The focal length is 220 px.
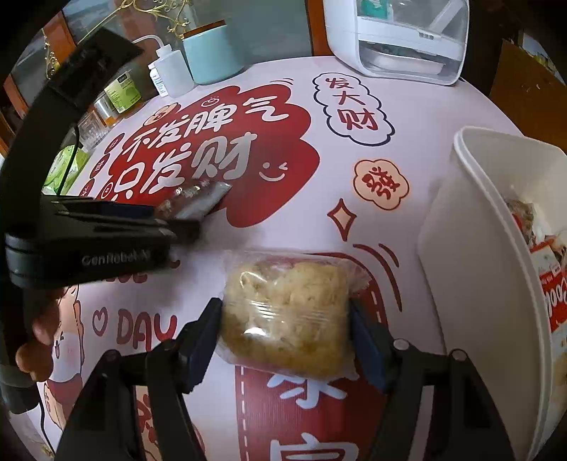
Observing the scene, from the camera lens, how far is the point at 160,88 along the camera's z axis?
345 mm

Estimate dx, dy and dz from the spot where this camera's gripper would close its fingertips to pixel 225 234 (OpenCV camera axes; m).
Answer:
(-0.046, -0.044, 0.032)

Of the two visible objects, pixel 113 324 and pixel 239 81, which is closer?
pixel 113 324

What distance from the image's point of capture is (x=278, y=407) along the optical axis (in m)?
0.102

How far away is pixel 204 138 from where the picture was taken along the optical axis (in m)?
0.230

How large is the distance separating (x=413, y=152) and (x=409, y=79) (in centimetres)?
23.6

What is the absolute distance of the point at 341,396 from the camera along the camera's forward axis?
10.1cm

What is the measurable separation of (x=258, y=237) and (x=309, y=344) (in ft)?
0.284

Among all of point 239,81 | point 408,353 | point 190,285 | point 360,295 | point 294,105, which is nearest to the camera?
point 408,353

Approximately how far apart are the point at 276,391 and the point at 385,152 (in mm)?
213

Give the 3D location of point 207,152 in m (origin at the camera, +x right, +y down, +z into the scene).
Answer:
(-0.085, -0.102, 0.214)

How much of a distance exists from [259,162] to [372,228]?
117 mm

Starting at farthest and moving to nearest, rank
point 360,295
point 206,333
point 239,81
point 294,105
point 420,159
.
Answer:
point 239,81 → point 294,105 → point 420,159 → point 360,295 → point 206,333

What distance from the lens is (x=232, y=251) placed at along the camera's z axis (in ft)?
0.466

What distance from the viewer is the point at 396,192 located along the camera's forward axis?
155mm

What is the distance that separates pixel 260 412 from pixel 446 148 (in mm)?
294

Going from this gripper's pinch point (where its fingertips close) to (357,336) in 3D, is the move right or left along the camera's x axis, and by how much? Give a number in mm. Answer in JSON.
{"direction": "right", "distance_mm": 34}

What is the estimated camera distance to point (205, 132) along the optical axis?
23.6 cm

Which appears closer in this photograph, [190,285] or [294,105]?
[190,285]

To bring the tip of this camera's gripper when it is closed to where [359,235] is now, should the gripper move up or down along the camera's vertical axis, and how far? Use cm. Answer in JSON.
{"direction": "up", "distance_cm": 4.2}

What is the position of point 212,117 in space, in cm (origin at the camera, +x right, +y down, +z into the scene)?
(-10.0, -17.6, 25.3)

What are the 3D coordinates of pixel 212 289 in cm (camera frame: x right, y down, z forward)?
(-5.0, 3.1, 14.3)

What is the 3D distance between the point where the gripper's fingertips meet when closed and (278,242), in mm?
44

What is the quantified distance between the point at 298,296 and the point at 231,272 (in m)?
0.041

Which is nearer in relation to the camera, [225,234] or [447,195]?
[447,195]

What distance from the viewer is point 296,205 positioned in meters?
0.163

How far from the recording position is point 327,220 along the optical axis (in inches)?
6.02
